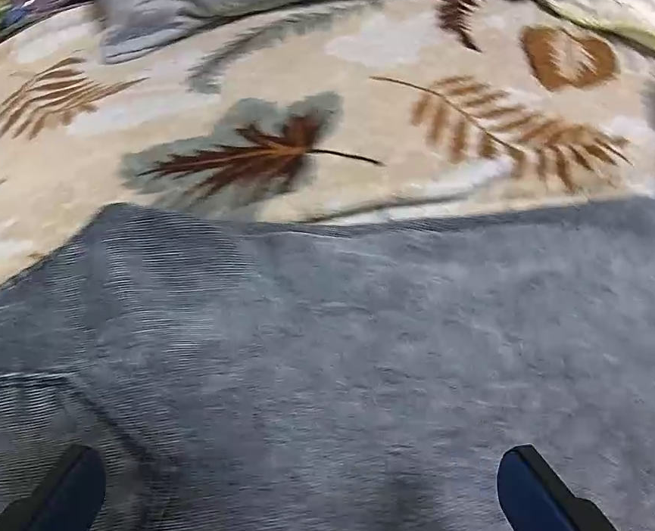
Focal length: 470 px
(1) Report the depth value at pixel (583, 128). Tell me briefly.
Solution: The depth at pixel (583, 128) is 28.8 centimeters.
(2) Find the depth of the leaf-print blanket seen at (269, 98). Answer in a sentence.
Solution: From the viewpoint of this photo, the leaf-print blanket seen at (269, 98) is 31.7 centimeters away.
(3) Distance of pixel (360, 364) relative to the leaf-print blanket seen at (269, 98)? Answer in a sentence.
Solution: The distance of the leaf-print blanket seen at (269, 98) from pixel (360, 364) is about 22.1 centimeters.
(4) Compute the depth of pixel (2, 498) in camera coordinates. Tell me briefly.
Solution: Pixel (2, 498) lies at roughly 11.8 centimeters from the camera.
